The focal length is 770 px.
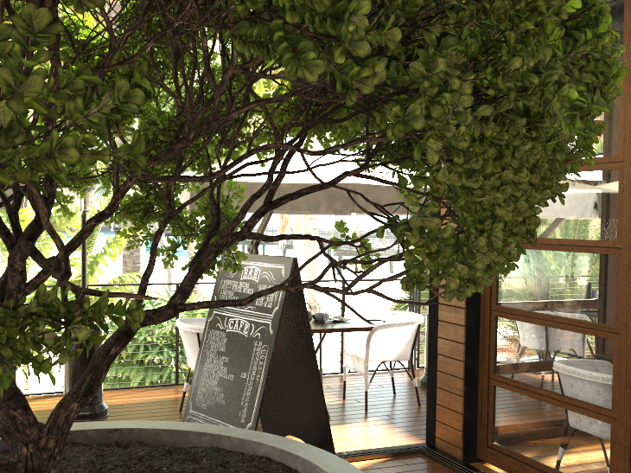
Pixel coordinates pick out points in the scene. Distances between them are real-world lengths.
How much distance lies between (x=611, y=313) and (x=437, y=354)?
1.50 meters

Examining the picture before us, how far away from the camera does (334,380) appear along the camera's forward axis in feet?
25.3

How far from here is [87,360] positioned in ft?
19.7

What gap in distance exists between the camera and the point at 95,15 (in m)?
2.73

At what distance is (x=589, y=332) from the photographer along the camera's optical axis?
4251 mm

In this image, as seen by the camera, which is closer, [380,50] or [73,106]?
[73,106]

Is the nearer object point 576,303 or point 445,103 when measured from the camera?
point 445,103

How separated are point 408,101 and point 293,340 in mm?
3718

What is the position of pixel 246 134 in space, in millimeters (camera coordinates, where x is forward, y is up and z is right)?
(3149, 419, -283)

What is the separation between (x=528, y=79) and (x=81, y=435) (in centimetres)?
222

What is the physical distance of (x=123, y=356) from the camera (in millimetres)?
11550

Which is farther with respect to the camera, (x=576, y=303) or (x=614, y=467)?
(x=576, y=303)

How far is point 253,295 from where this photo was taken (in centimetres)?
198

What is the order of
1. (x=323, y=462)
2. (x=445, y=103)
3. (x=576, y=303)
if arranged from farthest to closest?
(x=576, y=303) > (x=323, y=462) > (x=445, y=103)

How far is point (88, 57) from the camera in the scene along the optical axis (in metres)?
2.97

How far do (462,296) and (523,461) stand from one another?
147 inches

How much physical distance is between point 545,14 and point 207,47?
2.17 feet

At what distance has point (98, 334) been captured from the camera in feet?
3.20

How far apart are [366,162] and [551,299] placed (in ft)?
9.10

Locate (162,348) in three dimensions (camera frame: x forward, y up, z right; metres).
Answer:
(11.74, -1.74, -2.37)

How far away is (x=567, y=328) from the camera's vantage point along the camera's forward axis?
173 inches

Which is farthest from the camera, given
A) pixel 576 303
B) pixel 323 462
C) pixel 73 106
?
pixel 576 303

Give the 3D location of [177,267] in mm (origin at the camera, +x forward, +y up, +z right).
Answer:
(61082, -2497, -11058)
